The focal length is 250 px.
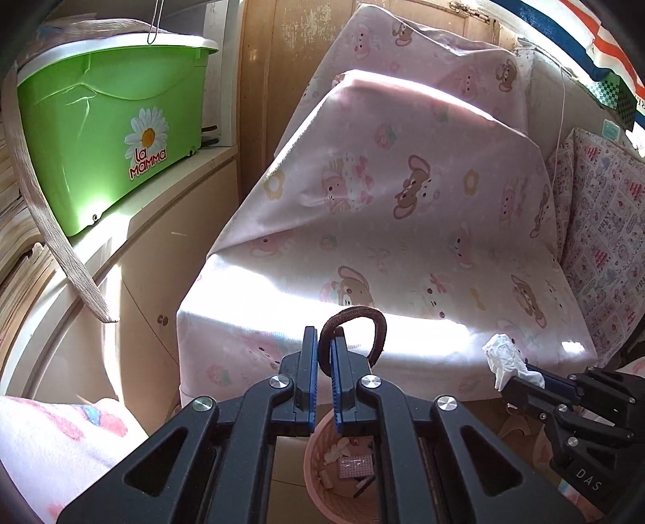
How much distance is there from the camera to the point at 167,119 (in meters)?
0.330

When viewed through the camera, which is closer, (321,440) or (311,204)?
(311,204)

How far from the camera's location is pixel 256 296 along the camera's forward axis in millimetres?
226

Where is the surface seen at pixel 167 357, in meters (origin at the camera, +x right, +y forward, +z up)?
(-0.315, 0.415, -0.181)

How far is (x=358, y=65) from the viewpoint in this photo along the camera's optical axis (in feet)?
1.124

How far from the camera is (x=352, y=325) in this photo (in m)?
0.212

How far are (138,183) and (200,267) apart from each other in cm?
24.3

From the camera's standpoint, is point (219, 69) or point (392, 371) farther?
point (219, 69)

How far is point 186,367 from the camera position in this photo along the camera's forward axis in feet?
0.697

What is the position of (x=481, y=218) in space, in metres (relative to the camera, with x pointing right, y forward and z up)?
(0.236, 0.306, 0.075)

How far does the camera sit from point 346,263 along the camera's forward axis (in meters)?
0.275

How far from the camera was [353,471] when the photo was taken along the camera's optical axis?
1.320 feet

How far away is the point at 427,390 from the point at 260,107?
784 mm

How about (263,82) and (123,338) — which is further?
(263,82)

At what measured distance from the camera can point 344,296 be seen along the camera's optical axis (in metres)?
0.237

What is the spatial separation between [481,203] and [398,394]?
0.330 meters

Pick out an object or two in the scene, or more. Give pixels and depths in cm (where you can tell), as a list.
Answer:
- pink cartoon-print sheet (403, 194): 29.8 cm
- brown hair tie (355, 335)

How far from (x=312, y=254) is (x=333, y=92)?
20.0 cm
